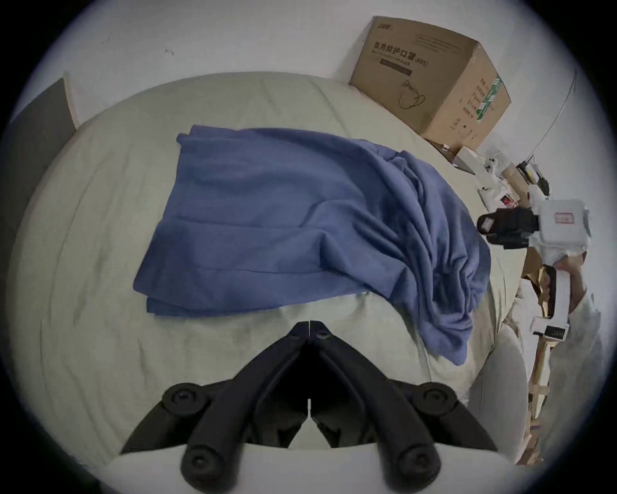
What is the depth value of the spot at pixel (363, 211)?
Close to 19.5 cm.
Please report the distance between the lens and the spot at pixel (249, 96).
Maybe 33.2 cm.
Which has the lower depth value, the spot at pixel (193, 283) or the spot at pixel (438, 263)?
The spot at pixel (193, 283) sits closer.
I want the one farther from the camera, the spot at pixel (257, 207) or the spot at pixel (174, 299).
The spot at pixel (257, 207).
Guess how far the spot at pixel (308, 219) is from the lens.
Around 18.0 cm.
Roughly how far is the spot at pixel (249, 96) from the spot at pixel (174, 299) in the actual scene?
46.6 cm or so.
